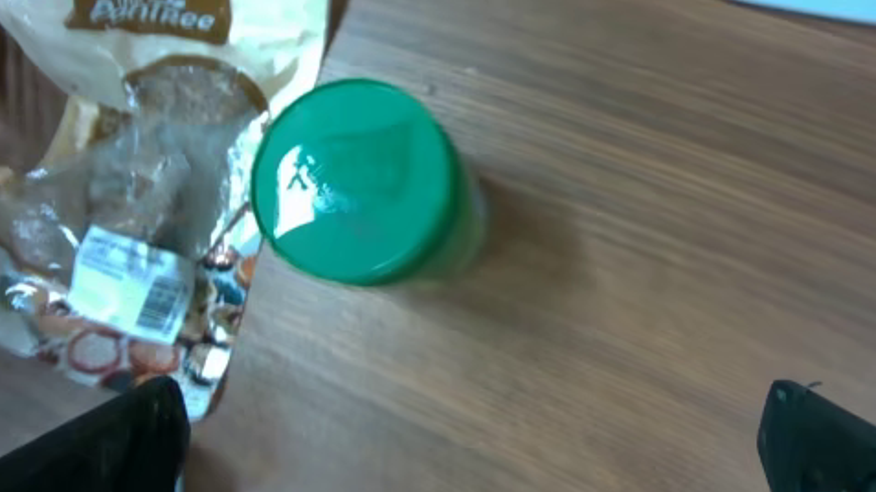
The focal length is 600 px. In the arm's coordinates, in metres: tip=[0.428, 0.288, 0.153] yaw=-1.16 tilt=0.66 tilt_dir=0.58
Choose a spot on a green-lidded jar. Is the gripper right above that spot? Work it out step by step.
Green-lidded jar: at (366, 201)
Going straight down, the gripper lands at: (525, 356)
Gap right in the picture ≈ -0.043 m
Gap up in the picture ≈ 0.050 m
Picture right, in the arm's axes = (cos(yaw), sin(yaw)) = (cos(-1.16), sin(-1.16)) = (0.399, -0.917)
Picture up, in the arm's axes = (-sin(yaw), cos(yaw)) = (0.917, 0.399)
Move = gap right * picture right + gap up * picture up = -0.043 * (0.399, -0.917) + 0.050 * (0.917, 0.399) = (0.029, 0.059) m
Goal = tip + move = (0.428, 0.288) + (0.029, 0.059) = (0.457, 0.347) m
Length of the move = sqrt(0.029^2 + 0.059^2) = 0.066 m
Lined up (within 0.02 m)? 0.066 >= 0.02, so no
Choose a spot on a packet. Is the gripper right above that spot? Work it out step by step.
Packet: at (81, 257)
Going straight down, the gripper lands at: (525, 356)
Gap right in the picture ≈ -0.185 m
Gap up in the picture ≈ 0.039 m
Picture right, in the arm's axes = (cos(yaw), sin(yaw)) = (cos(-1.16), sin(-1.16)) = (0.399, -0.917)
Picture up, in the arm's axes = (-sin(yaw), cos(yaw)) = (0.917, 0.399)
Move = gap right * picture right + gap up * picture up = -0.185 * (0.399, -0.917) + 0.039 * (0.917, 0.399) = (-0.038, 0.185) m
Goal = tip + move = (0.428, 0.288) + (-0.038, 0.185) = (0.390, 0.473) m
Length of the move = sqrt((-0.038)^2 + 0.185^2) = 0.189 m
Lined up (within 0.02 m)? 0.189 >= 0.02, so no
